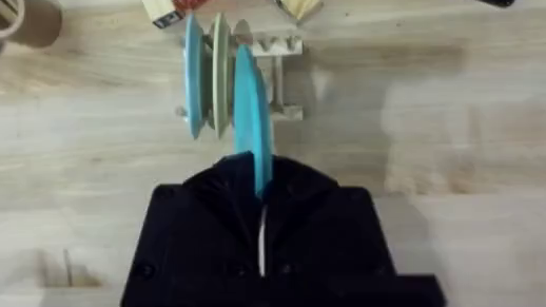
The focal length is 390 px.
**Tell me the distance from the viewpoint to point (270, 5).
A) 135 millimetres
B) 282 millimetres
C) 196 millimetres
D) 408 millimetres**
D) 408 millimetres

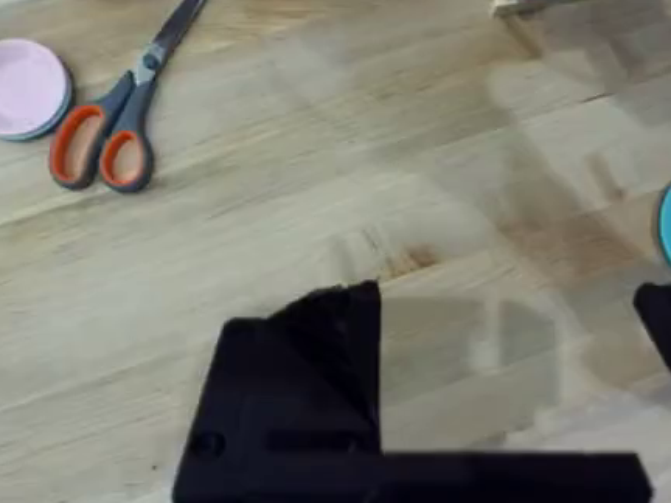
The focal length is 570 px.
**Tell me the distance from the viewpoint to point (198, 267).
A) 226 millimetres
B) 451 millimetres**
B) 451 millimetres

